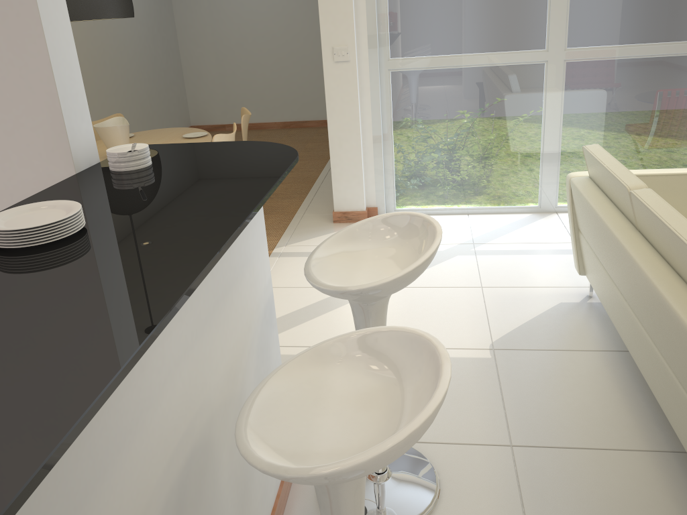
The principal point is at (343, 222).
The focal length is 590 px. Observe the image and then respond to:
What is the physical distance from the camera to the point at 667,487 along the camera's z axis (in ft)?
6.90

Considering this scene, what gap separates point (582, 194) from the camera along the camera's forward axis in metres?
2.92

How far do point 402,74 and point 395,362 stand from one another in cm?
359

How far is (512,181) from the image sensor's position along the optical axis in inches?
187

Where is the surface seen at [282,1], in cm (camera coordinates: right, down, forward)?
(-86, -313, 839)

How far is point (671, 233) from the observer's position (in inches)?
77.4

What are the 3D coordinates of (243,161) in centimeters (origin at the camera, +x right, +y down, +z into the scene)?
(-33, -20, 199)

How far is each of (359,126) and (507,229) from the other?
1380 millimetres

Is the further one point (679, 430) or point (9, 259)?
point (679, 430)

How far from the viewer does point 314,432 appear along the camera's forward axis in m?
1.18

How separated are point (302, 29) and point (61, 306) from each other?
7976 mm

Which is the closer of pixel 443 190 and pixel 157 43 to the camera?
pixel 443 190

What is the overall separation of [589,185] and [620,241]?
2.40 ft

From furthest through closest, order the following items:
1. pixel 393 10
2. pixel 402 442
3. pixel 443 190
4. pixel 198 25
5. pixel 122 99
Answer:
pixel 198 25 > pixel 122 99 > pixel 443 190 > pixel 393 10 > pixel 402 442

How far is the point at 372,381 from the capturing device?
51.7 inches

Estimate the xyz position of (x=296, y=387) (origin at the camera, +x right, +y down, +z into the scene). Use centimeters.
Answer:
(-10, 37, 132)

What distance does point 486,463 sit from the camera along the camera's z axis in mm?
2272

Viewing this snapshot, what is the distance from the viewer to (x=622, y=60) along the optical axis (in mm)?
4346

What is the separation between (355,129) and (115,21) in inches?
159

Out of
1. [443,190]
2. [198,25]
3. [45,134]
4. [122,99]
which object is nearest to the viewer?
[45,134]

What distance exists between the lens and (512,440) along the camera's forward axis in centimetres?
238

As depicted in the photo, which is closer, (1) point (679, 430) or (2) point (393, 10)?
(1) point (679, 430)

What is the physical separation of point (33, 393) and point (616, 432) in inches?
89.3
